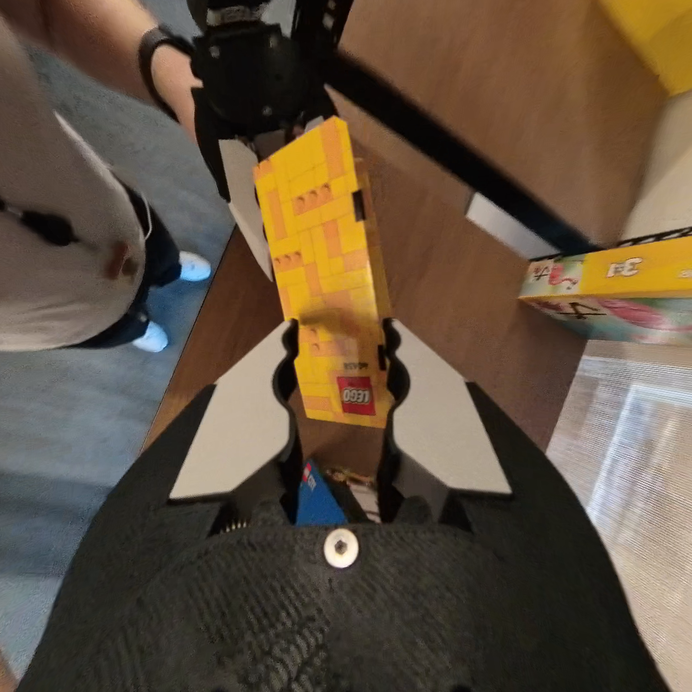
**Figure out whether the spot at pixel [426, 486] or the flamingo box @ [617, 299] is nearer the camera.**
spot at pixel [426, 486]

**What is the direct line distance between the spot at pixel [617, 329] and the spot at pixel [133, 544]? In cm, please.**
59.2

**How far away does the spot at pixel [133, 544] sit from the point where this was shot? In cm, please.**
5.4

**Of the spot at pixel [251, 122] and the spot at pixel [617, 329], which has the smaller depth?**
spot at pixel [251, 122]

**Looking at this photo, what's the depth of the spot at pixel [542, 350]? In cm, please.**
49.5

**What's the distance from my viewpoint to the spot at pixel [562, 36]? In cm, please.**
44.7

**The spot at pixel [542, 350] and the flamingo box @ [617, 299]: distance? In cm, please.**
15.9

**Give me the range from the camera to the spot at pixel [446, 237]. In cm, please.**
41.2

